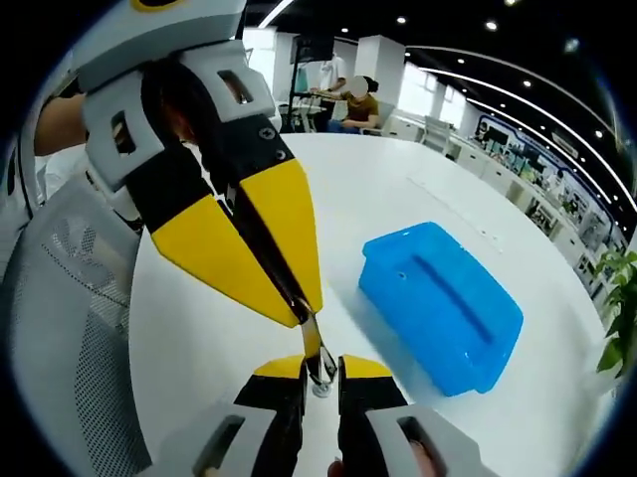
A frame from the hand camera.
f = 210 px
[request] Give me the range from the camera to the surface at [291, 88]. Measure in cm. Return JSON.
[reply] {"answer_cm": 144}
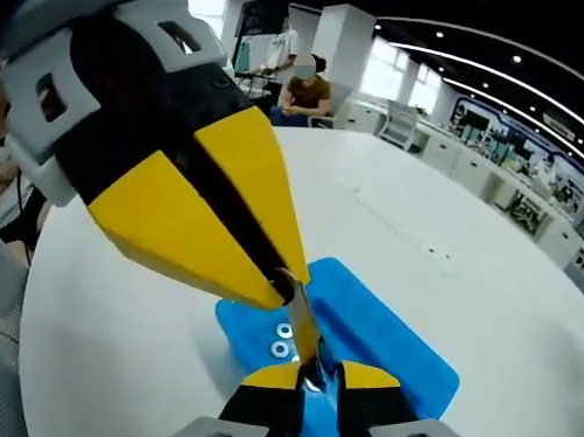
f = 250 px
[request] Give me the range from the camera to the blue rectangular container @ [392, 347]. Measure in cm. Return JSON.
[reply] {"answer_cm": 19}
